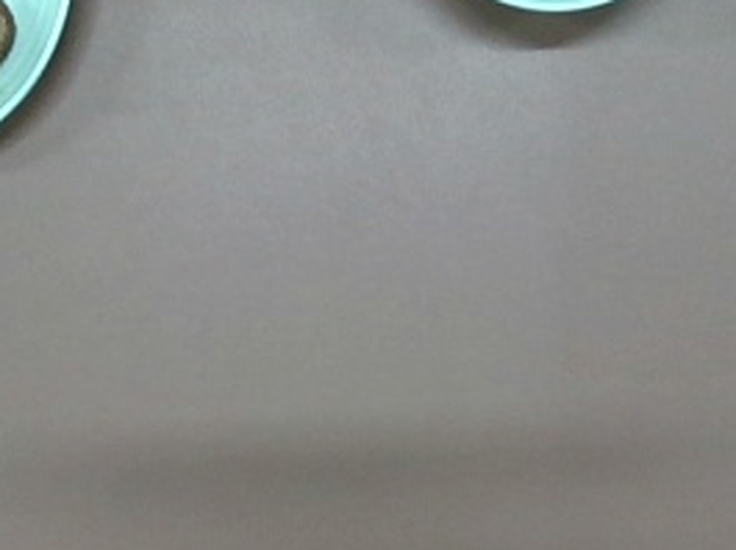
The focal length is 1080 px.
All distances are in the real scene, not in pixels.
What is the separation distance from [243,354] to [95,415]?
0.08 meters

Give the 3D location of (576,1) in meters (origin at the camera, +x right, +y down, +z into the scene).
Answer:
(0.089, -0.116, 0.482)

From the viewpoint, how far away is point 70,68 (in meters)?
0.53

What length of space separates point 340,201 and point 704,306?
0.18 m

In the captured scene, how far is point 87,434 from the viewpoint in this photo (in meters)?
0.54

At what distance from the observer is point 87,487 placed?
0.54 m

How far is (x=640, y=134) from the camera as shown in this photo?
525 mm

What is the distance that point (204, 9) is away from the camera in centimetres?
52.4

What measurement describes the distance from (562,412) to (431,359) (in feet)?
0.23

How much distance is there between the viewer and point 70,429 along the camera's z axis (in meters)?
0.54

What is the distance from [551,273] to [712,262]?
78mm

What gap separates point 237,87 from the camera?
1.726 ft

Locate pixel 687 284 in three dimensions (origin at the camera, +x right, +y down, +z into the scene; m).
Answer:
(0.155, 0.006, 0.528)

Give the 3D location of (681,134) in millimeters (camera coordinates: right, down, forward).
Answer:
(149, -65, 525)

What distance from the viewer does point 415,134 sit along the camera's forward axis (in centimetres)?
52.6

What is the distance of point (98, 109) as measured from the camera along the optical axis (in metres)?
0.53

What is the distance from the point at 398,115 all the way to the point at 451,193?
0.146ft

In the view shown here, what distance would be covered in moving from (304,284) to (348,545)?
0.440 feet
